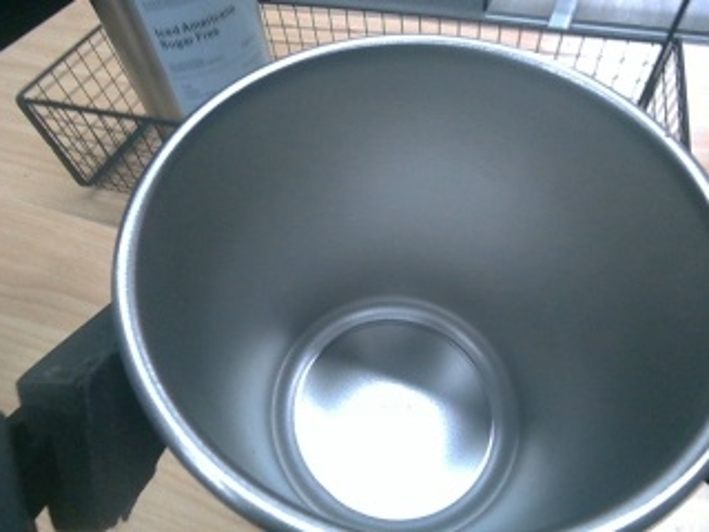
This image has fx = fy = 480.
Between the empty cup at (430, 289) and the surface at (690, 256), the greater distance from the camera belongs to the empty cup at (430, 289).
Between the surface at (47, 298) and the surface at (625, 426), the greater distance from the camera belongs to the surface at (47, 298).
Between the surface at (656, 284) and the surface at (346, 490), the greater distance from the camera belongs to the surface at (346, 490).
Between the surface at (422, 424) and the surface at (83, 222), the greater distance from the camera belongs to the surface at (83, 222).
